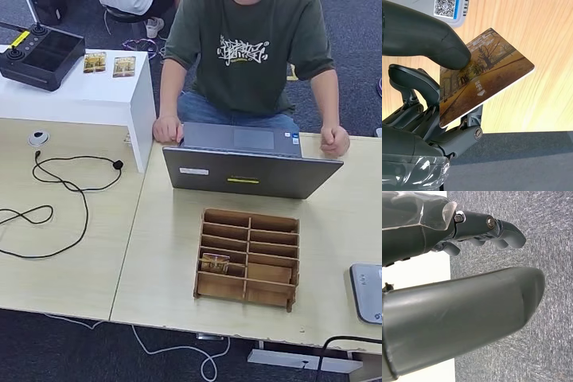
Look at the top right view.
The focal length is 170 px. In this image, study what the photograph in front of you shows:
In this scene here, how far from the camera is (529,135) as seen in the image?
155.4cm

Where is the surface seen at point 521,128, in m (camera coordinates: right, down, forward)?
(0.092, 0.068, 0.363)

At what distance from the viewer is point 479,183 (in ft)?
5.977

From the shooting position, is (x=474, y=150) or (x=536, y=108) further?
(x=474, y=150)

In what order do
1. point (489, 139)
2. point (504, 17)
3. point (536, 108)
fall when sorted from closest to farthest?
point (504, 17) → point (536, 108) → point (489, 139)

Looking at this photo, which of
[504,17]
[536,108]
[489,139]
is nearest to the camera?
[504,17]

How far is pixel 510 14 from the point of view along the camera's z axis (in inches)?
9.16

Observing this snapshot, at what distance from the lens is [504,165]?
1728 millimetres

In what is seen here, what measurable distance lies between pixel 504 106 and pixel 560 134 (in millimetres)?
1551

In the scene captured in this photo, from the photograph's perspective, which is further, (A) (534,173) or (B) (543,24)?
(A) (534,173)

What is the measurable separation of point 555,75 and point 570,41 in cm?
6.0

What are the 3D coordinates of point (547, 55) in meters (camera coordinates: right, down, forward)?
(0.112, -0.065, 0.281)

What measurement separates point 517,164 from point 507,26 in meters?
1.759

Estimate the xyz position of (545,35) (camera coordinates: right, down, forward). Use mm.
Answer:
(100, -89, 262)

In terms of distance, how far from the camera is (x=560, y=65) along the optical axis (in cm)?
29.9

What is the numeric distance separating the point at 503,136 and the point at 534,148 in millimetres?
426

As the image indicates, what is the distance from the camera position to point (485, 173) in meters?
1.734

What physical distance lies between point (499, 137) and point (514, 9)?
4.349 feet

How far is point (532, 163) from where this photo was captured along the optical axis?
71.33 inches

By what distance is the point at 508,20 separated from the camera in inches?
9.29

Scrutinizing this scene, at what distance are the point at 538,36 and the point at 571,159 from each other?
2.088 m

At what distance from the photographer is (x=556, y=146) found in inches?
68.60

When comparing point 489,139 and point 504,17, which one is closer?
point 504,17
